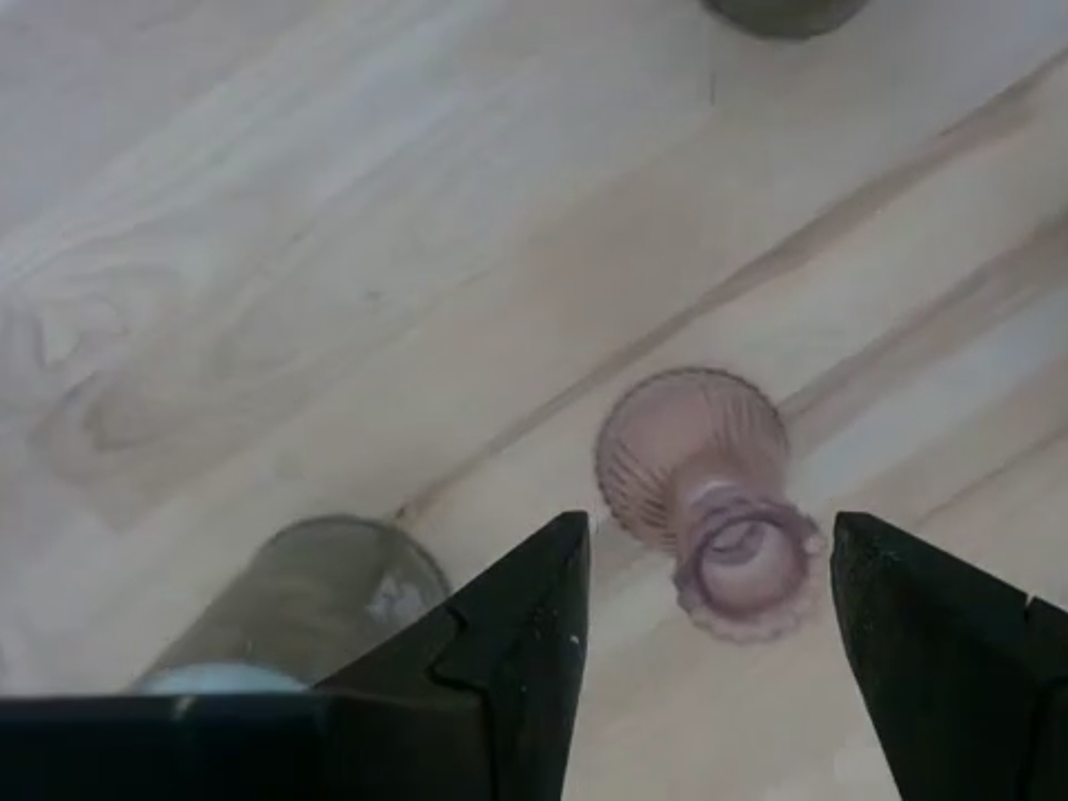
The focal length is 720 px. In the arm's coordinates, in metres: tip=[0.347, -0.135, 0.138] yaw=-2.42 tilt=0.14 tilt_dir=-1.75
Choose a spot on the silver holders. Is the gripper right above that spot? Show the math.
Silver holders: pixel (299, 599)
Spot straight below the gripper: (620, 356)
Gap right in the picture ≈ -0.096 m
Gap up in the picture ≈ -0.056 m
Picture right, in the arm's axes = (cos(yaw), sin(yaw)) = (cos(-2.42), sin(-2.42)) = (-0.751, -0.661)
Picture up, in the arm's axes = (-sin(yaw), cos(yaw)) = (0.661, -0.751)
Move = gap right · picture right + gap up · picture up = -0.096 · (-0.751, -0.661) + (-0.056) · (0.661, -0.751) = (0.035, 0.106) m
Goal = tip + move = (0.347, -0.135) + (0.035, 0.106) = (0.382, -0.029) m
Length of the move = √(0.035² + 0.106²) = 0.112 m
Lined up (within 0.02 m)? 0.112 ≥ 0.02, so no
